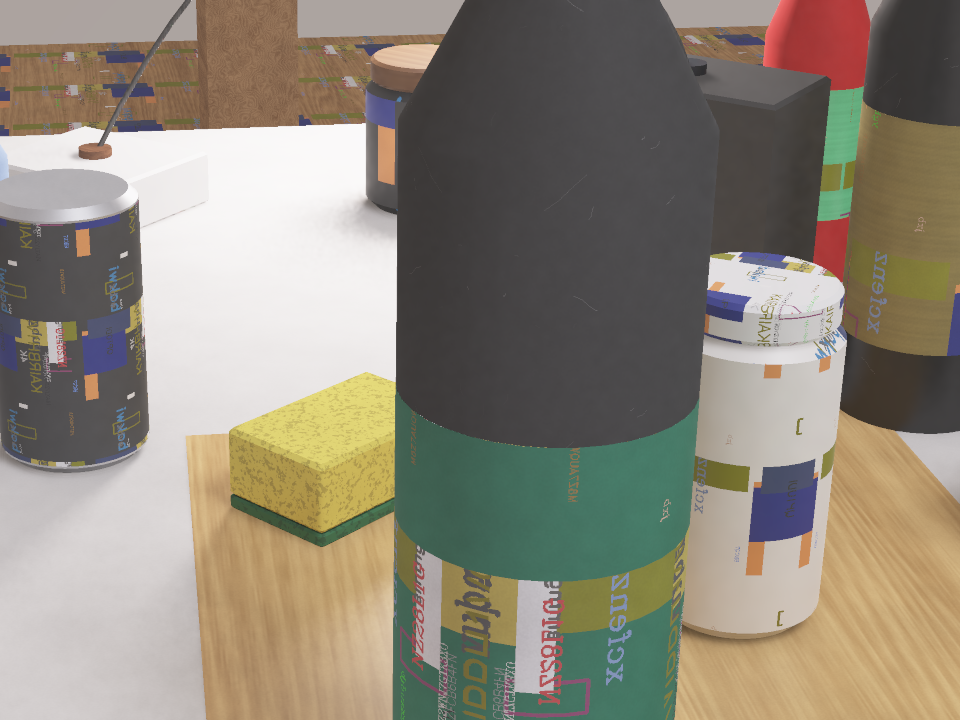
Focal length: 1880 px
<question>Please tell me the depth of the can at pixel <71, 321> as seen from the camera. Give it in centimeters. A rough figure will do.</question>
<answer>Around 80 cm</answer>
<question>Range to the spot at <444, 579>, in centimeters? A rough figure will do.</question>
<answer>Around 53 cm</answer>
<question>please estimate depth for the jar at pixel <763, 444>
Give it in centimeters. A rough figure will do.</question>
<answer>Around 68 cm</answer>
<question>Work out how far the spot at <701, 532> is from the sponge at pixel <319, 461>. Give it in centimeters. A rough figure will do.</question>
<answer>Around 16 cm</answer>
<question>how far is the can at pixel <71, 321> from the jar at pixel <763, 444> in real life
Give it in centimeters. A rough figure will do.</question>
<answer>Around 31 cm</answer>
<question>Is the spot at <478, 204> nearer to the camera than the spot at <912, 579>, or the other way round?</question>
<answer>The spot at <478, 204></answer>
